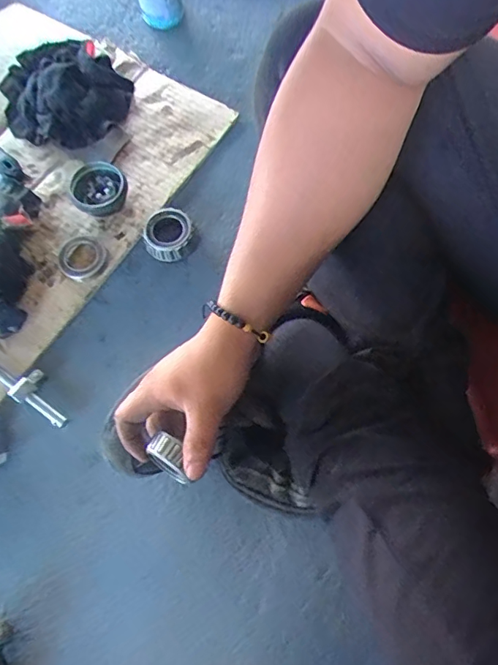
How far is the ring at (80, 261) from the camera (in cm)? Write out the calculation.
Endpoints: (57, 258), (109, 258)
Real size ≈ 6.6 cm
Size in the image = 109 − 57 = 52 px
Focal length ≈ 500 px
Depth = focal length × real size ÷ size in the image = 500 × 6.6 ÷ 52 = 63.5 cm
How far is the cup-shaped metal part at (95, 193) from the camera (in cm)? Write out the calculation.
Endpoints: (69, 189), (128, 189)
Real size ≈ 7.8 cm
Size in the image = 128 − 69 = 59 px
Depth = focal length × real size ÷ size in the image = 500 × 7.8 ÷ 59 = 66.1 cm
